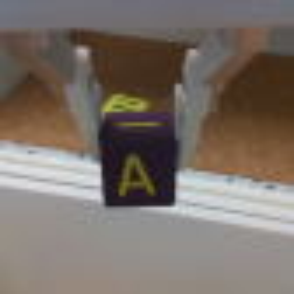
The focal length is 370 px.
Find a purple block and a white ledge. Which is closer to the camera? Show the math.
Purple block: pixel (141, 159), depth ≈ 20.3 cm
White ledge: pixel (229, 194), depth ≈ 30.7 cm
Compare the depths: 20.3 < 30.7
Closer to the camera: purple block
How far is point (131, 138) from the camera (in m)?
0.199
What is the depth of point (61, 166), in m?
0.329
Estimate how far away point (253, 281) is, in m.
0.305
